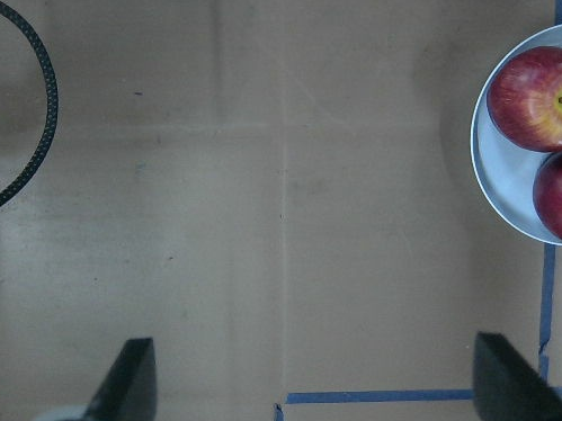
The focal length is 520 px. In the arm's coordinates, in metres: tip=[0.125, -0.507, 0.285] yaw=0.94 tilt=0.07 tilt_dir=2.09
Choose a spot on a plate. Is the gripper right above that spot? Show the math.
Plate: pixel (503, 166)
Spot straight below the gripper: (280, 217)
Offset right in the picture ≈ 0.186 m
Offset up in the picture ≈ 0.040 m
Picture right, in the arm's axes = (cos(yaw), sin(yaw)) = (cos(0.94), sin(0.94)) = (0.590, 0.808)
Picture up, in the arm's axes = (-sin(yaw), cos(yaw)) = (-0.808, 0.590)
Move = offset right · picture right + offset up · picture up = 0.186 · (0.590, 0.808) + 0.040 · (-0.808, 0.590) = (0.077, 0.174) m
Goal = tip + move = (0.125, -0.507) + (0.077, 0.174) = (0.202, -0.333) m
Distance to move = √(0.077² + 0.174²) = 0.190 m
Lined up (within 0.02 m)? 0.190 ≥ 0.02, so no
